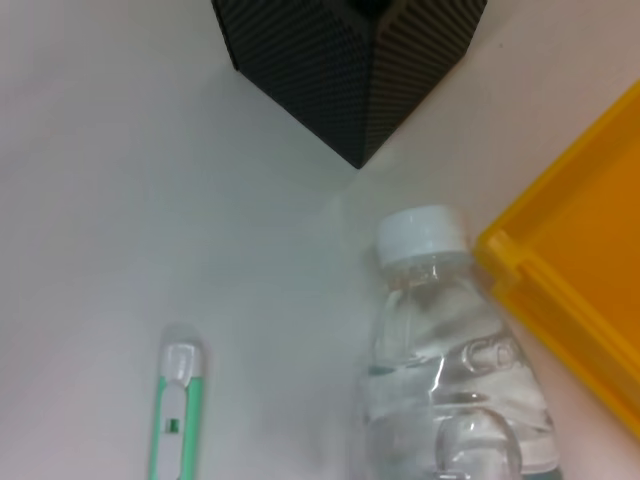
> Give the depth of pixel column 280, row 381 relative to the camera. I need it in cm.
23
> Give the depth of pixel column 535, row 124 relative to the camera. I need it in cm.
25
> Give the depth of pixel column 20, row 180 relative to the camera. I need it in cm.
25
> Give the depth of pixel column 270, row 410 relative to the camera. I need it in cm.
23
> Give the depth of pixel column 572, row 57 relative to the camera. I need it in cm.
26
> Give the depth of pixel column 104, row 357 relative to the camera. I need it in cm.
23
